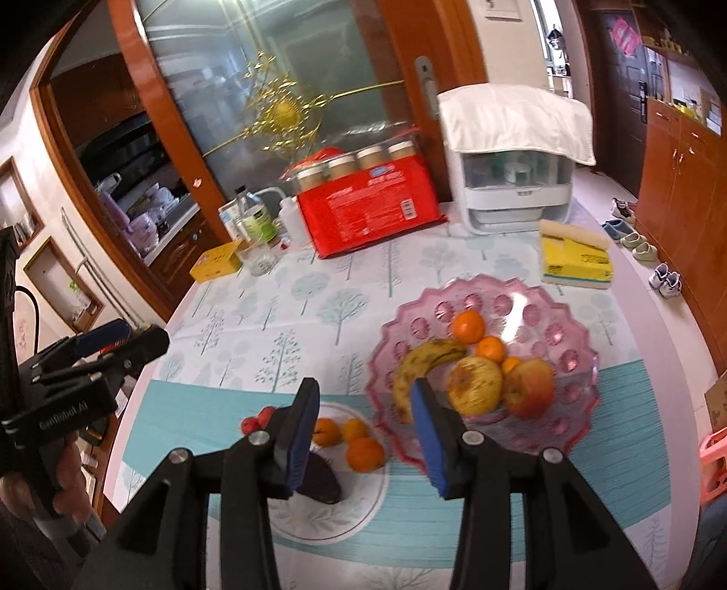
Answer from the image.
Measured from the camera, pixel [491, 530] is 4.1 cm away.
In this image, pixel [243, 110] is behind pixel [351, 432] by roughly 22.4 cm.
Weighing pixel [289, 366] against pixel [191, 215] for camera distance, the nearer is pixel [289, 366].
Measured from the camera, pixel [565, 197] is 40.7 cm away.
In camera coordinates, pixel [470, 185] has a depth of 44.2 cm.
